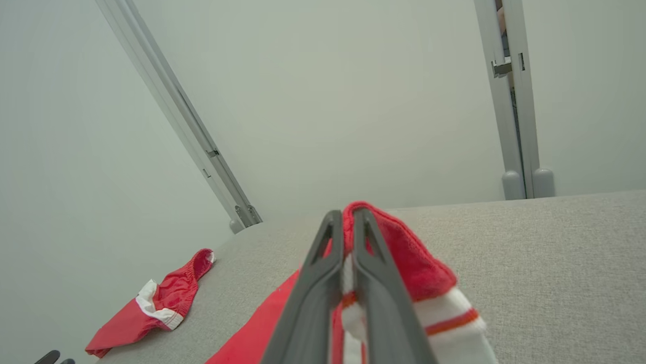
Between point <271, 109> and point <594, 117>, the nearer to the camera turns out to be point <594, 117>.
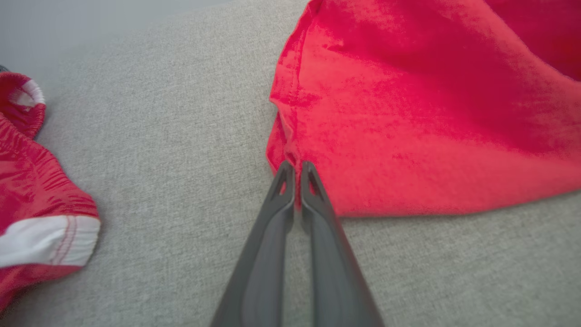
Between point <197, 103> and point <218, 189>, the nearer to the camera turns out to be point <218, 189>.
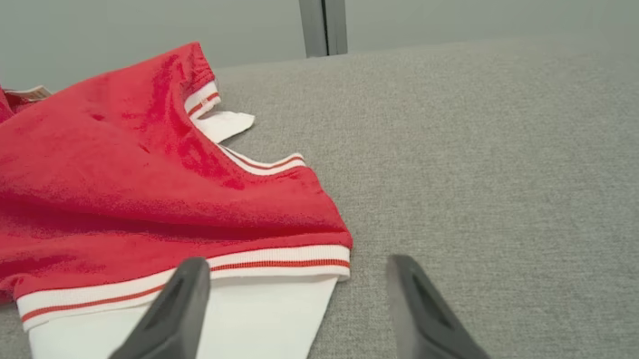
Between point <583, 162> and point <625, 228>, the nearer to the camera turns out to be point <625, 228>.
